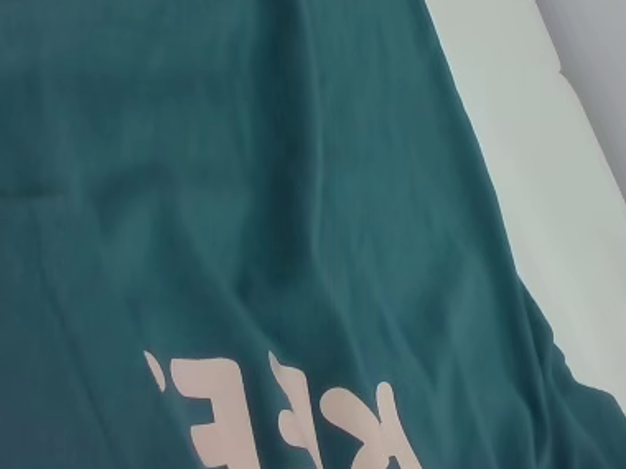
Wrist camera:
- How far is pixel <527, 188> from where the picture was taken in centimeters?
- I'd estimate 67.2 cm.
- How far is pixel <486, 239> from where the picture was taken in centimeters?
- I'd estimate 53.9 cm.
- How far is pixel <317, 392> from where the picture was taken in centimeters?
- I'd estimate 36.2 cm.
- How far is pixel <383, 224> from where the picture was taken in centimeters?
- I'd estimate 46.0 cm.
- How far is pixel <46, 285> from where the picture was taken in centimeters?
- I'd estimate 27.9 cm.
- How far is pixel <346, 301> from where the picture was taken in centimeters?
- I'd estimate 40.3 cm.
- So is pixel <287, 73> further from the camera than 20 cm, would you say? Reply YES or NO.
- YES
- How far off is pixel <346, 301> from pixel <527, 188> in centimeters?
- About 30.6 cm apart.
